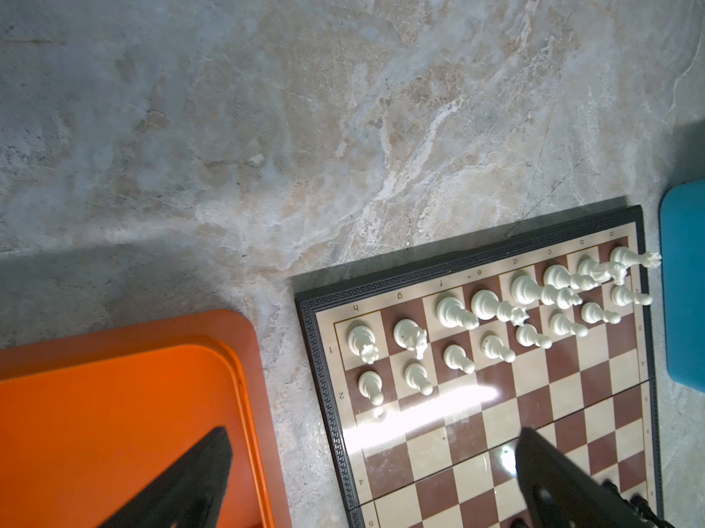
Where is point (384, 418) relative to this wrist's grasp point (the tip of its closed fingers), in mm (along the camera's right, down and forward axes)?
(17, 48, 111)

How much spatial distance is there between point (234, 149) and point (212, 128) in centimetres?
1.6

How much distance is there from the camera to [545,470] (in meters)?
0.073

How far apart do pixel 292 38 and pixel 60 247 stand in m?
0.177

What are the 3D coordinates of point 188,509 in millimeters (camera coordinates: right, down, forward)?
(-40, 57, 76)

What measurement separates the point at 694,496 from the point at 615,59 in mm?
428

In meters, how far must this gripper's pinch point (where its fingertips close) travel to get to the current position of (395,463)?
0.143

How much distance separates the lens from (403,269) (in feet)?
0.670

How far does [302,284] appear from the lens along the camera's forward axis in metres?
0.204

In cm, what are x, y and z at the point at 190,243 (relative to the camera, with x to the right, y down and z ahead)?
(-9.9, -1.2, 19.1)

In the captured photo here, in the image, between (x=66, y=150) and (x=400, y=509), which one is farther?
(x=400, y=509)

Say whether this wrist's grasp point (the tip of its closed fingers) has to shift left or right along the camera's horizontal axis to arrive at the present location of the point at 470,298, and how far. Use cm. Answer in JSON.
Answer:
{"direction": "right", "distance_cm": 8.0}

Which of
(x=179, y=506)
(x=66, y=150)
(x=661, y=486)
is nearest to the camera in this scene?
(x=179, y=506)

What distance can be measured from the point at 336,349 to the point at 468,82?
0.200m

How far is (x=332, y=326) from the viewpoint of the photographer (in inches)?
7.61

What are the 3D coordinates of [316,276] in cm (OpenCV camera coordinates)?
(-2.4, 0.9, 20.6)

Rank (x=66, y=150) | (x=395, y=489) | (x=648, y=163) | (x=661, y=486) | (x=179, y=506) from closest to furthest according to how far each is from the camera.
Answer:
(x=179, y=506)
(x=66, y=150)
(x=395, y=489)
(x=648, y=163)
(x=661, y=486)

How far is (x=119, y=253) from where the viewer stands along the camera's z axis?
185mm

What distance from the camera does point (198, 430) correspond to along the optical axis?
19.6cm

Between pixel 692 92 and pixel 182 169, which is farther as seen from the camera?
pixel 692 92

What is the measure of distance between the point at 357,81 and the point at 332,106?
0.077 feet

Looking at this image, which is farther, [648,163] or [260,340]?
[648,163]

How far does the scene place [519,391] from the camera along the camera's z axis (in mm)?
222

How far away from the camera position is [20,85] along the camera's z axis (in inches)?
6.76

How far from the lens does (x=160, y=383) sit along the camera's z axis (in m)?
0.190

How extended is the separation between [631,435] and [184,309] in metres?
0.379

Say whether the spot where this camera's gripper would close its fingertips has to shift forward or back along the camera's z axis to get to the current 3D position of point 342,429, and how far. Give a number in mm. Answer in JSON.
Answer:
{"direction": "forward", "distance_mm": 107}
